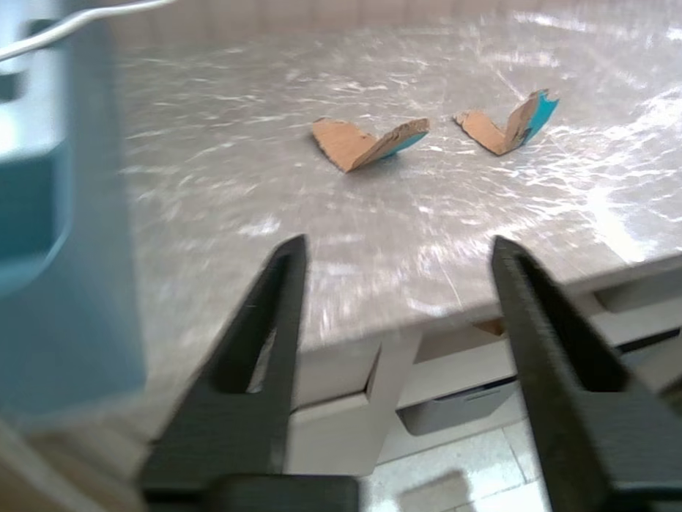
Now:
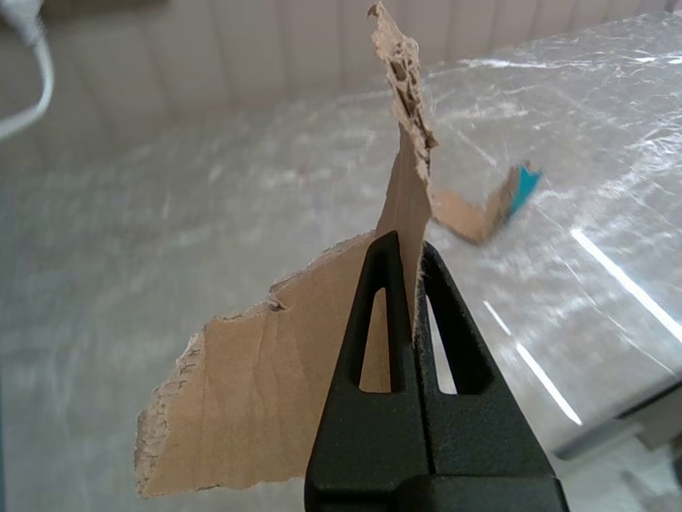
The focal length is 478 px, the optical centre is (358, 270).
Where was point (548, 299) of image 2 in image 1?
[544, 201]
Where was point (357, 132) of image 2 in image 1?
[412, 59]
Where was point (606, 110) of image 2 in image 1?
[629, 72]
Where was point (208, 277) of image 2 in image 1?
[283, 148]
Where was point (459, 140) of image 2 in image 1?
[497, 77]
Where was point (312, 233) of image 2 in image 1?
[366, 129]
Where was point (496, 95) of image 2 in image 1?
[535, 47]
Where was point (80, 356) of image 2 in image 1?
[185, 185]
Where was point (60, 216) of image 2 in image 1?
[168, 89]
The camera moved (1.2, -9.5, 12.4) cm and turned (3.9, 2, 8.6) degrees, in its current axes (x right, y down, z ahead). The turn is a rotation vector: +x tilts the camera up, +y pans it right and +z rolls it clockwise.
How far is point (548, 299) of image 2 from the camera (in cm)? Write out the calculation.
Match in image 1: (544, 201)
Lens distortion: small
Without the rotation = (544, 201) rotated by (-3.9, -2, -8.6) degrees = (514, 209)
Disparity in y = 209 − 299 = -90 px
Pixels from centre = 209 − 270 = -61 px
Depth = (focal length × move down − pixels from centre × move ahead) / disparity = (478 × (-9.5) − (-61) × 12.4) / (-90) = (-4541 − (-756.4)) / (-90) = -3784.6 / (-90) = 42.1 cm
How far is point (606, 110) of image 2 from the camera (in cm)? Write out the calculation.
Match in image 1: (629, 72)
Lens distortion: small
Without the rotation = (629, 72) rotated by (-3.9, -2, -8.6) degrees = (572, 77)
Disparity in x = 572 − 606 = -34 px
Pixels from centre = 572 − 358 = 214 px
Depth = (focal length × move right − pixels from centre × move ahead) / disparity = (478 × 1.2 − 214 × 12.4) / (-34) = (573.6 − 2653.6) / (-34) = -2080 / (-34) = 61.2 cm
